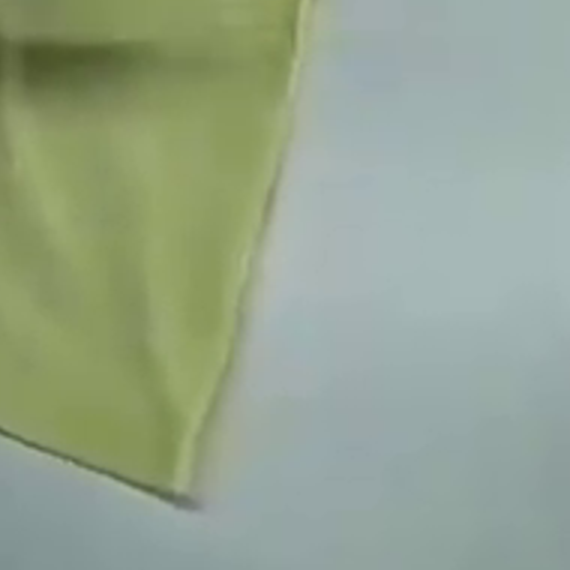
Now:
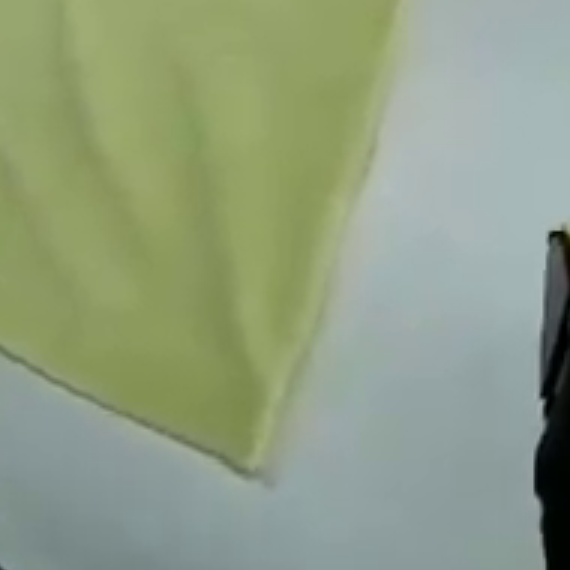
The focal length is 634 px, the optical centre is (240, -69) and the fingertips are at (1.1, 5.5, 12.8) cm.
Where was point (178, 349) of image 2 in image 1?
[98, 388]
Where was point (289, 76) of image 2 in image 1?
[192, 137]
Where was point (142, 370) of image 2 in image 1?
[64, 409]
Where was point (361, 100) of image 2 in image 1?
[261, 154]
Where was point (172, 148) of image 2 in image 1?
[88, 205]
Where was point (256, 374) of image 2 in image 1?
[174, 407]
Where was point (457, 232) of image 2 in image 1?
[362, 279]
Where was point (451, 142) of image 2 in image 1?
[347, 190]
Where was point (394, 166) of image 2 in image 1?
[294, 216]
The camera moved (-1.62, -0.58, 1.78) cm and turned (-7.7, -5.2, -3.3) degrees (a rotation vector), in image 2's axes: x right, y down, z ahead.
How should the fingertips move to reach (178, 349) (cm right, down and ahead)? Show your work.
Match in image 1: (98, 388)
Lens distortion: too large to triangulate
Depth ≈ 15.0 cm
Right of the camera ≈ -1.8 cm
Down from the camera ≈ 11.8 cm
Offset = (right, down, depth) − fingertips = (-1.8, 11.8, 15.0) − (1.1, 5.5, 12.8) = (-2.9, 6.3, 2.2) cm
Would closing now pinch that exact spot? no
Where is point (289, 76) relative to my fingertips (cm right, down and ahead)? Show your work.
Match in image 1: (192, 137)
Lens distortion: small
With the camera's turn undone = (192, 137) rotated by (7.7, 5.2, 3.3) degrees = (241, 44)
Shift in x = 241 − 289 = -48 px
Pixels from centre = 241 − 240 = 1 px
Depth = (focal length × move right − pixels from centre × move ahead) ÷ shift = (634 × (-1.62) − 1 × 1.78) ÷ (-48) = (-1027.08 − 1.78) ÷ (-48) = -1028.86 ÷ (-48) = 21.4 cm
Right of the camera = (x − centre x) × depth ÷ focal length = (289 − 240) × 21.4 ÷ 634 = 1.7 cm
Down from the camera = (y − centre y) × depth ÷ focal length = (76 − (-69)) × 21.4 ÷ 634 = 4.9 cm
Offset = (right, down, depth) − fingertips = (1.7, 4.9, 21.4) − (1.1, 5.5, 12.8) = (0.6, -0.6, 8.6) cm
Would closing now pinch that exact spot? no
